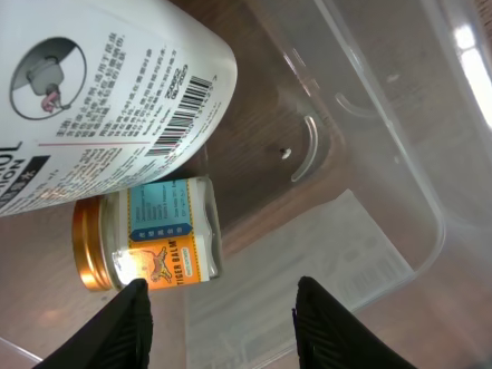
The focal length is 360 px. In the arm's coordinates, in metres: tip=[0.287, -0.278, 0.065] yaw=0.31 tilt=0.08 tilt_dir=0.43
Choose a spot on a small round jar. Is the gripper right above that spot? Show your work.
Small round jar: pixel (152, 245)
Where the gripper would land: (214, 210)
Offset right in the picture ≈ -0.023 m
Offset up in the picture ≈ -0.006 m
Picture right, in the arm's axes = (cos(yaw), sin(yaw)) = (cos(0.31), sin(0.31)) = (0.952, 0.305)
Picture up, in the arm's axes = (-sin(yaw), cos(yaw)) = (-0.305, 0.952)
Move = offset right × picture right + offset up × picture up = -0.023 × (0.952, 0.305) + (-0.006) × (-0.305, 0.952) = (-0.020, -0.013) m
Target = tip + move = (0.287, -0.278) + (-0.020, -0.013) = (0.267, -0.291) m
Length of the move = √((-0.020)² + (-0.013)²) = 0.024 m
Lined up (within 0.02 m)? 0.024 ≥ 0.02, so no
